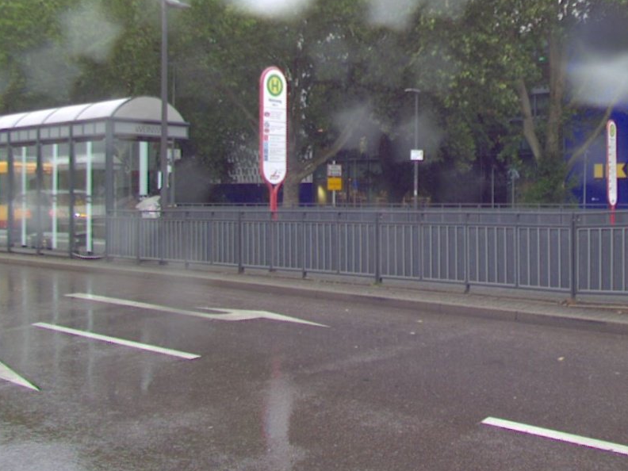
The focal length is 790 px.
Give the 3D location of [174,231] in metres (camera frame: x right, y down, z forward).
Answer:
(-2.33, -0.08, 13.71)

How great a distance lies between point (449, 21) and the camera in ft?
114

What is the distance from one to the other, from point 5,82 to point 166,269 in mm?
51865

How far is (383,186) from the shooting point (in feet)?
198

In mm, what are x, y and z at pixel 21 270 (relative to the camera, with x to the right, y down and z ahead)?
(-5660, 633, 16135)

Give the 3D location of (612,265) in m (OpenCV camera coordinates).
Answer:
(3.12, 0.30, 8.05)

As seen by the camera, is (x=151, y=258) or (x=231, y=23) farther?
(x=231, y=23)

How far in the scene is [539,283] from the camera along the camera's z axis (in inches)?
343

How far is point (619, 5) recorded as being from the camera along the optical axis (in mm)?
25742

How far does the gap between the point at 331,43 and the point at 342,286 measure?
35.2 metres

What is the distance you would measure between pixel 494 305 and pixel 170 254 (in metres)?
6.76

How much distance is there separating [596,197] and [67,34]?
39277 mm

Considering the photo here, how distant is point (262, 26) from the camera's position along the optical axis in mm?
38464

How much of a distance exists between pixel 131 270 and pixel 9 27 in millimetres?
45723

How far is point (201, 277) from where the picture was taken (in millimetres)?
12515

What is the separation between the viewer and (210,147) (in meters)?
51.2

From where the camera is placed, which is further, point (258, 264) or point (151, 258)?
point (151, 258)

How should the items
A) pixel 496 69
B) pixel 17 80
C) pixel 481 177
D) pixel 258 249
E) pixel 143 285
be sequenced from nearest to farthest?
pixel 258 249
pixel 143 285
pixel 496 69
pixel 17 80
pixel 481 177

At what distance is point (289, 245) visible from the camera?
1159cm

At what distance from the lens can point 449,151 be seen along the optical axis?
48.3 metres

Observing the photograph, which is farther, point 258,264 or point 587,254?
point 258,264

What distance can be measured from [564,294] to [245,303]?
5333 mm

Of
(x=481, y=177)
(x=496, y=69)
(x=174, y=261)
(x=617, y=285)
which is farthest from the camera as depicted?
(x=481, y=177)
